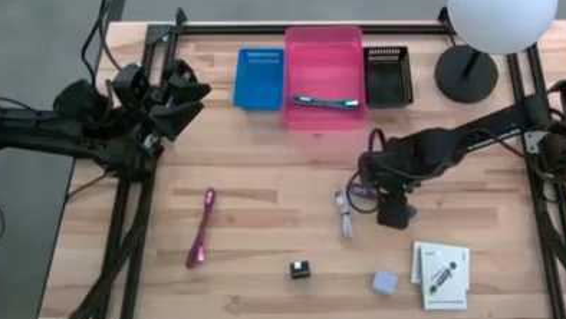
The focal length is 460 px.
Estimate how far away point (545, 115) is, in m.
0.669
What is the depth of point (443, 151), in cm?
75.7
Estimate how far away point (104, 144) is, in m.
0.778
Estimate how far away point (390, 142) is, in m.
0.970
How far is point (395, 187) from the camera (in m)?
0.901
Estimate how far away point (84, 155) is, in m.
0.890
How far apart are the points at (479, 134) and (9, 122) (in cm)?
77.3
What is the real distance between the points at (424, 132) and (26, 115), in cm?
67.6
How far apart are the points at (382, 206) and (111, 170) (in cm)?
54.5
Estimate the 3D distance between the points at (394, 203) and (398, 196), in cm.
1.8
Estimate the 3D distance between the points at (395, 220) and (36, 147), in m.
0.691
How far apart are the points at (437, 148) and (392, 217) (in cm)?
19.9
